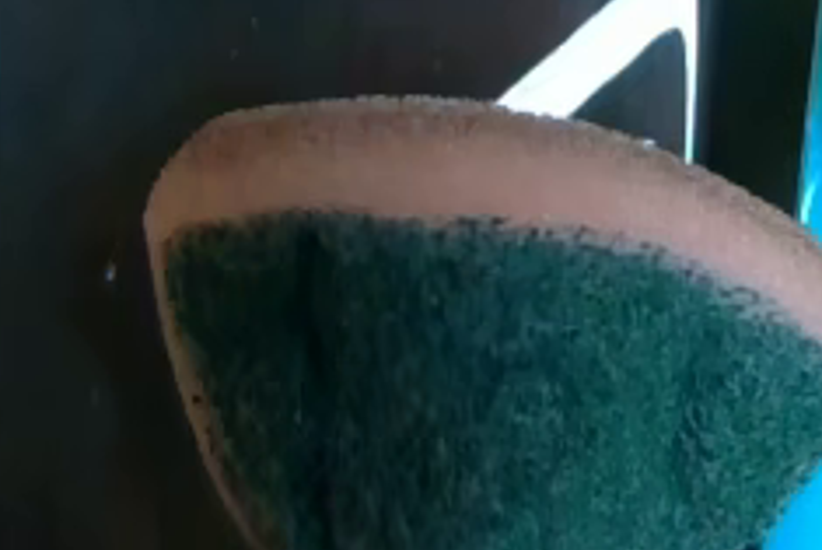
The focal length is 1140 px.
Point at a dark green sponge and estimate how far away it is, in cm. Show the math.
Pixel: (522, 418)
Edge pixels: (257, 535), (651, 249)
Apparent size = sqrt((651 - 257)^2 + (535 - 249)^2) = 487 px
Real size ≈ 3.4 cm
Depth = focal length * real size / apparent size = 1140 * 3.4 / 487 = 8.0 cm
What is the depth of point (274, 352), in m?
0.077
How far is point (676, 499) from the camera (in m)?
0.080
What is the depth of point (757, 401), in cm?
7.8
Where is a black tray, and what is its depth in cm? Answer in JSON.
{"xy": [8, 439], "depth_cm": 26.5}
